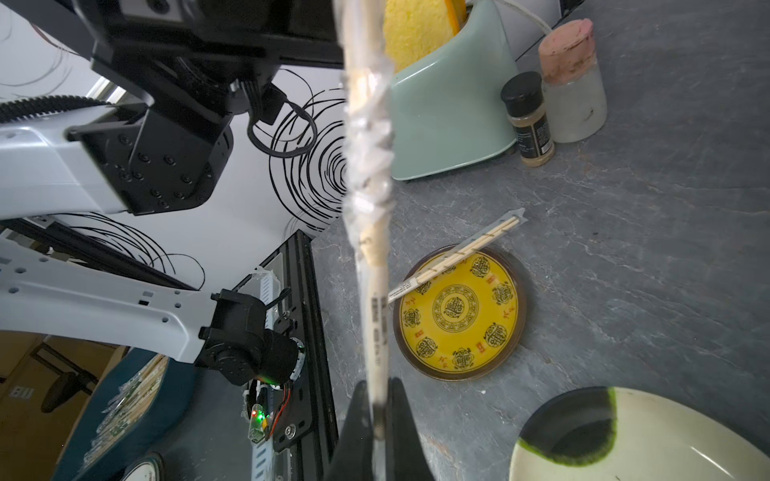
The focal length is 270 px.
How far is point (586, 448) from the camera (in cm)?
19.3
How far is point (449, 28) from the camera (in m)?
0.311
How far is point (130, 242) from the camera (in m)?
0.561
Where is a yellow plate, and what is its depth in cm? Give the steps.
Location: (458, 319)
Opposite edges: (406, 357), (521, 289)
Apparent size = sqrt((521 - 406)^2 + (357 - 289)^2) = 134 px
True size ≈ 14.0 cm
Depth = focal length * true size / apparent size = 270 * 14.0 / 134 = 28.2 cm
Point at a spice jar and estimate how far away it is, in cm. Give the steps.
Location: (522, 92)
Opposite edges: (518, 74), (536, 166)
Apparent size = sqrt((536 - 518)^2 + (166 - 74)^2) = 94 px
True size ≈ 10.8 cm
Depth = focal length * true size / apparent size = 270 * 10.8 / 94 = 31.0 cm
